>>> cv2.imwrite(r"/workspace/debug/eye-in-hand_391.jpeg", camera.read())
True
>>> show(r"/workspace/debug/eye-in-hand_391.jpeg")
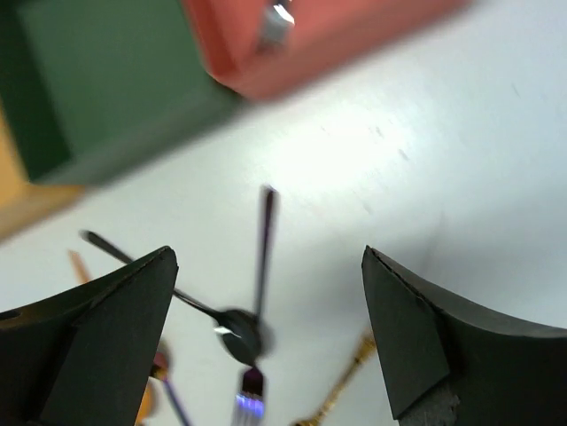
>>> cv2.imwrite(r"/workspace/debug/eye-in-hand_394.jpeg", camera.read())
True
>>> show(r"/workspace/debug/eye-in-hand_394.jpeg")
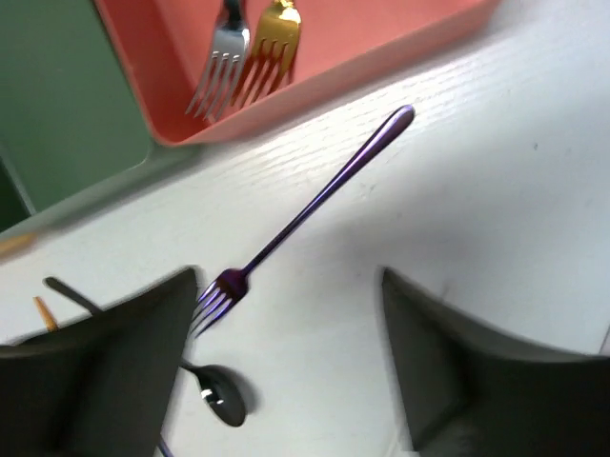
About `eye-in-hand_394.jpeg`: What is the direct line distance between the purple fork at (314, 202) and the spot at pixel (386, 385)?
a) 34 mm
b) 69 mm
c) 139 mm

c

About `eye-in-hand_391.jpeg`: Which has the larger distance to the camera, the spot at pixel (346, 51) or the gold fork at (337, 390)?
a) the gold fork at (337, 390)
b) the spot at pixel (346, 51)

a

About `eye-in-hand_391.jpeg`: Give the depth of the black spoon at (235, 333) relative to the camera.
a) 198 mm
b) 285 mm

b

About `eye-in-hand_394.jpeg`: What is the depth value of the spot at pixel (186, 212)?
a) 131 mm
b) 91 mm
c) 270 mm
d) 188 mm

c

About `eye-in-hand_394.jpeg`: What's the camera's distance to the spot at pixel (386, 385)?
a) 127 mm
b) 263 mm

b

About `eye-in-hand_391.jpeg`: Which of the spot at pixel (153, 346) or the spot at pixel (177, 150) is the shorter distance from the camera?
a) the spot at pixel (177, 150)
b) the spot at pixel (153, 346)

b

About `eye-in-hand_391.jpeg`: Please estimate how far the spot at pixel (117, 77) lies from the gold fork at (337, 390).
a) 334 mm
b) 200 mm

a

